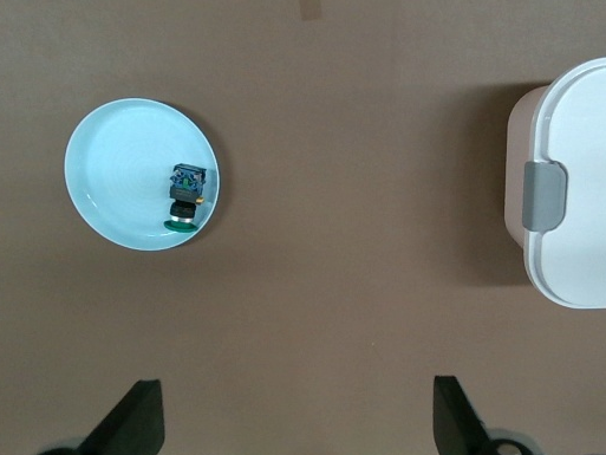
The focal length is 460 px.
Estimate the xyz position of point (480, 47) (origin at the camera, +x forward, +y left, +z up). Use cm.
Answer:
(50.8, -20.4, 20.7)

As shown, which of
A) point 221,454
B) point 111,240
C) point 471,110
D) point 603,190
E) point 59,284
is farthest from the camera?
point 221,454

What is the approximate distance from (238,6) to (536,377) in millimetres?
619

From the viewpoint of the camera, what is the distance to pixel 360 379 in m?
0.638

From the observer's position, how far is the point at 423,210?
1.858ft

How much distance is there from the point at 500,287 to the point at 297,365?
0.961 feet

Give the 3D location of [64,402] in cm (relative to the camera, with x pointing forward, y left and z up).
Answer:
(67.2, 33.7, -24.7)

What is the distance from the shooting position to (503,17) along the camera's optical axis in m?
0.497

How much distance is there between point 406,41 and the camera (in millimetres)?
511

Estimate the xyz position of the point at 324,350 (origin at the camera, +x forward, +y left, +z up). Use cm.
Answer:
(62.8, -2.9, -16.7)

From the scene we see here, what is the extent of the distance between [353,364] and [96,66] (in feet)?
1.629

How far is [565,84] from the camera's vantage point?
37.4 cm

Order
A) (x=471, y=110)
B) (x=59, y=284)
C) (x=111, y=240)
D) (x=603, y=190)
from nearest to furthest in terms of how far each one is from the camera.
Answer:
1. (x=603, y=190)
2. (x=471, y=110)
3. (x=111, y=240)
4. (x=59, y=284)

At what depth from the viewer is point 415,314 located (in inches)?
23.89

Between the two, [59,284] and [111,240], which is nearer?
[111,240]

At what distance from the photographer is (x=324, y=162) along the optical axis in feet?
1.825

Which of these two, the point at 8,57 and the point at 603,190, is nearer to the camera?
the point at 603,190

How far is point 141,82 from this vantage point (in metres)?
0.541

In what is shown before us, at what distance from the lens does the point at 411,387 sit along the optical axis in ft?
2.093

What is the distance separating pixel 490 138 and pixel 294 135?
0.237 m

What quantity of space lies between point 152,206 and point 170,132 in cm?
9.5

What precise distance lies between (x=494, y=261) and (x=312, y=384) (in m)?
0.299

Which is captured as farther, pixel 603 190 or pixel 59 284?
pixel 59 284
